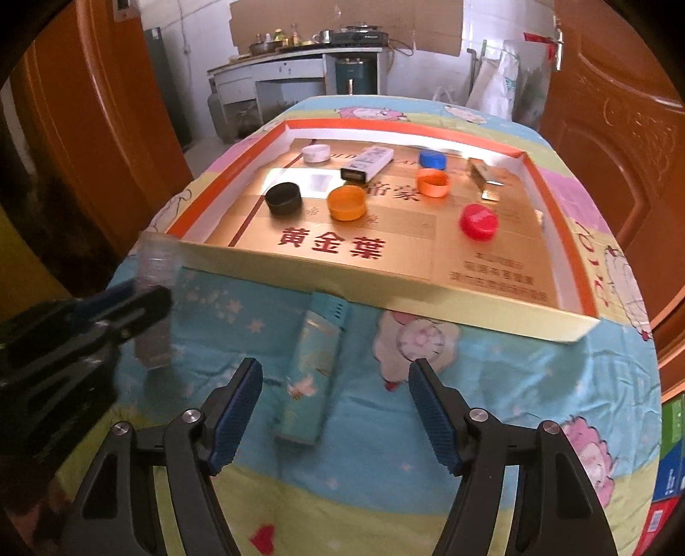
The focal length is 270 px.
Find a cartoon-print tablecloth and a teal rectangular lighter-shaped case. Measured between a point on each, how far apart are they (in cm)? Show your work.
Cartoon-print tablecloth: at (492, 385), depth ≈ 11.8 cm
Teal rectangular lighter-shaped case: at (311, 372), depth ≈ 12.4 cm
Offset in the image plane ≈ 9.7 cm
Depth offset = 12.4 - 11.8 = 0.6 cm
Total distance = sqrt(offset in the image plane^2 + depth offset^2) = sqrt(9.7^2 + 0.6^2) = 9.7 cm
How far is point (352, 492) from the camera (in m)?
0.096
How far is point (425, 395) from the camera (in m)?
0.092
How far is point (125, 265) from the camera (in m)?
0.195
